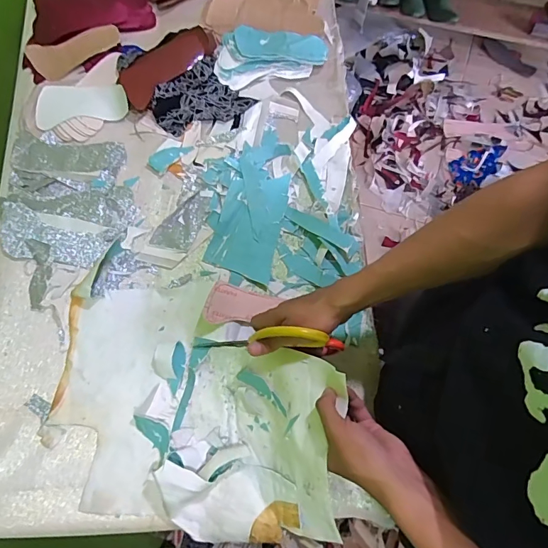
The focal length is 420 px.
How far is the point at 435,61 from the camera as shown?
1.707 m

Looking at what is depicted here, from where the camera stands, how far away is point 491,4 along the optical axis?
1.569 metres

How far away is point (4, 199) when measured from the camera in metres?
0.672

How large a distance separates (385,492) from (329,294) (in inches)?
8.17

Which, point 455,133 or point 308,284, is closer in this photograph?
point 308,284

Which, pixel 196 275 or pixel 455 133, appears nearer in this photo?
pixel 196 275

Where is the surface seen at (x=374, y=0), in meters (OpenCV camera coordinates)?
(0.360, -0.981, 1.508)

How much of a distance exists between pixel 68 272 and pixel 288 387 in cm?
40.0

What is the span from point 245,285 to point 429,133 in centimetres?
128.8

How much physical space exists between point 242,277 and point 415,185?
1113 millimetres

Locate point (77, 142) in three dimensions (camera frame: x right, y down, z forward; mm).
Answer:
(-339, -227, 727)

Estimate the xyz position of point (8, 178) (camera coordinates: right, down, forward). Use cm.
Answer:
(-44.2, -15.9, 70.0)

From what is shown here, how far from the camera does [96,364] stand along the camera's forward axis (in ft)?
2.069

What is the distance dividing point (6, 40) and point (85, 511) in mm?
1322

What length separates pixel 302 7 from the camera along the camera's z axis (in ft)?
2.595

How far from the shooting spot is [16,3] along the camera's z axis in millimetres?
1189

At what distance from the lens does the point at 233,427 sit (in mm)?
572

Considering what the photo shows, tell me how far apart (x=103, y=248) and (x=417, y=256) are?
48.0 centimetres

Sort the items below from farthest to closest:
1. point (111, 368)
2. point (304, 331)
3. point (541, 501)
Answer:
1. point (111, 368)
2. point (304, 331)
3. point (541, 501)

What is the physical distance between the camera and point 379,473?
0.393m

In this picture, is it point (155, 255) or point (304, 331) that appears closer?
point (304, 331)

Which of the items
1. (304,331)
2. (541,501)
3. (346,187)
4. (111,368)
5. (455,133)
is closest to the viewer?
(541,501)

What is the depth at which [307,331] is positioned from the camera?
477 mm
